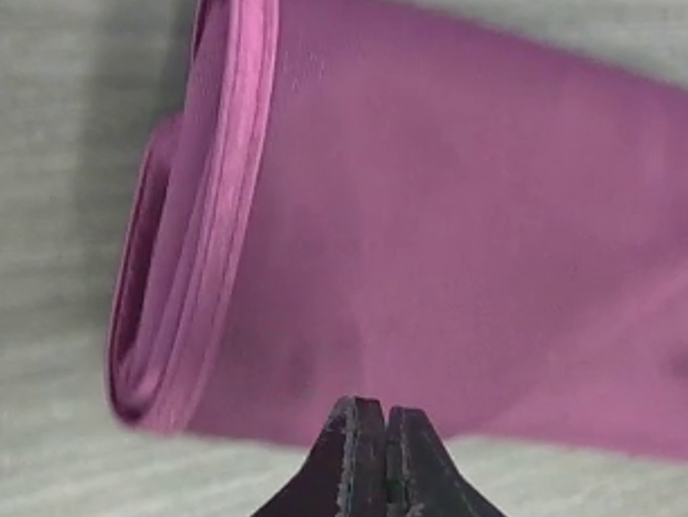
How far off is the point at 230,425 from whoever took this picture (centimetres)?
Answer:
16.0 cm
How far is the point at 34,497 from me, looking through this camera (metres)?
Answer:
0.174 m
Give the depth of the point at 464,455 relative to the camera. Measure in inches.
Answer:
8.2 in
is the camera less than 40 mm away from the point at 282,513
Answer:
no
